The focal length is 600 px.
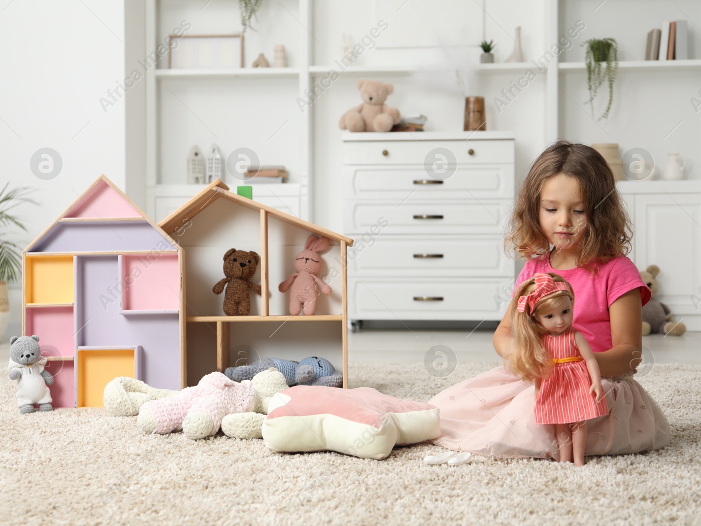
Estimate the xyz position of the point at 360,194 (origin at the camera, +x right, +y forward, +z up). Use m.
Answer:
(0.05, 3.22, 0.37)

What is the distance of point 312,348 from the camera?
187 centimetres

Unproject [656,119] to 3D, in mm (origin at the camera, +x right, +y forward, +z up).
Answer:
(1763, 3466, 829)

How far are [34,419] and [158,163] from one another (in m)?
2.48

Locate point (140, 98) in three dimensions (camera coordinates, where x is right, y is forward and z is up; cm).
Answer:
(-122, 345, 95)

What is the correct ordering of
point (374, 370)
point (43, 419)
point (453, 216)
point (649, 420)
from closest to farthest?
point (649, 420) → point (43, 419) → point (374, 370) → point (453, 216)

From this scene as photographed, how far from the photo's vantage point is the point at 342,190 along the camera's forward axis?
3.43m

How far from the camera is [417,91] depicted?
3564 millimetres

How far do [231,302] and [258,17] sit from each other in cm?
247

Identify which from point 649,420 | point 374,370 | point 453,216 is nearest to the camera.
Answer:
point 649,420

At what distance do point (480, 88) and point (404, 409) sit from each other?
2.71 meters

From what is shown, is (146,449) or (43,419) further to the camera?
(43,419)

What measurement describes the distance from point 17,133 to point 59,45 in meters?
0.53

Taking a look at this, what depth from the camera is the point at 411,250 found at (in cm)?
322

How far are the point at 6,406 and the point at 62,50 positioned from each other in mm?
2328

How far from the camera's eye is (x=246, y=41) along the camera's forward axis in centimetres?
362

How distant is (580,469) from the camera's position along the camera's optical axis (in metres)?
1.05

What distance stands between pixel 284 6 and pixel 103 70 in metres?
1.14

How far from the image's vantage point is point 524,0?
11.5 ft

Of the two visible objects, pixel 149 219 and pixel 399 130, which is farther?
pixel 399 130

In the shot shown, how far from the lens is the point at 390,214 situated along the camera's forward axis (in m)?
3.21

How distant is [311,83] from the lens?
3505 mm
